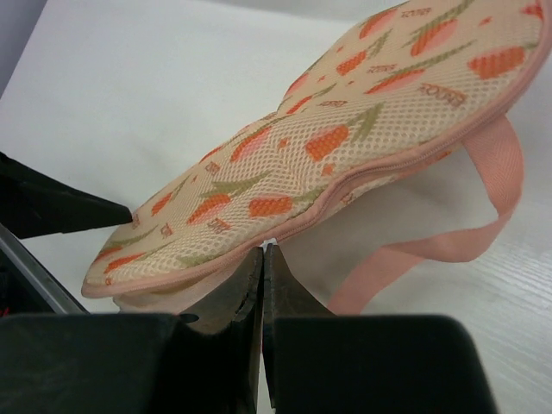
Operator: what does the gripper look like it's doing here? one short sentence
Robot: It seems to be gripping or handling a patterned fabric item by its edge.
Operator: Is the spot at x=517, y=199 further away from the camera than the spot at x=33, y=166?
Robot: no
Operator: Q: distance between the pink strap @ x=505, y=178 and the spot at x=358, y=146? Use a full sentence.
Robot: distance from the pink strap @ x=505, y=178 to the spot at x=358, y=146 is roughly 12.7 centimeters
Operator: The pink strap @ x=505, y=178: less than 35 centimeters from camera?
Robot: yes
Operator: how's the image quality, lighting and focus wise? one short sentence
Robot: The lighting is a bit dim and the image is slightly soft, but the main item is easy to make out.
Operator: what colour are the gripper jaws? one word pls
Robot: Black
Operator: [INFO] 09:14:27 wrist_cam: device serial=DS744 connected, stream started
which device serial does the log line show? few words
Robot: DS744
